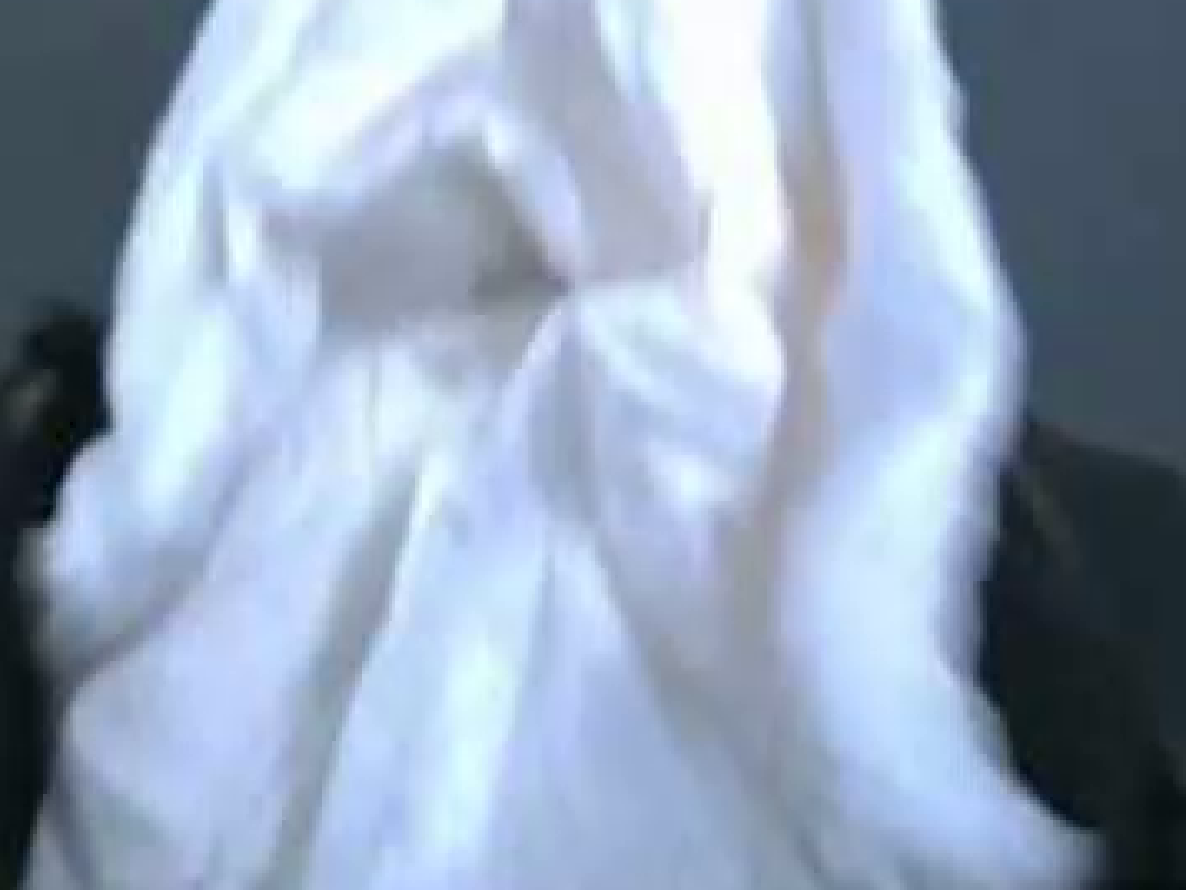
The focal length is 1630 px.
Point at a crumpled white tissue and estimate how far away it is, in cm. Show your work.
Position in the image: (563, 383)
Edges: (109, 401), (1022, 394)
Apparent size = √((1022 − 109)² + (401 − 394)²) = 913 px
Real size ≈ 6.2 cm
Distance = focal length × real size ÷ apparent size = 1630 × 6.2 ÷ 913 = 11.1 cm
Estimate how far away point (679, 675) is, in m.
0.108
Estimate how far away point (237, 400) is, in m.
0.113
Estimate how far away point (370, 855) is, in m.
0.106
